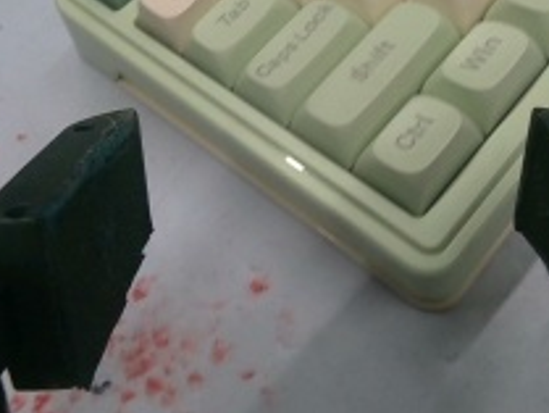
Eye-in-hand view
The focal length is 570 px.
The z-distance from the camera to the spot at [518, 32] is 0.116 m.
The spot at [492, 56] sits 0.116 m from the camera.
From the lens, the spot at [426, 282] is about 0.114 m away.
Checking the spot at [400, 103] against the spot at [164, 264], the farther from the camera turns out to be the spot at [164, 264].
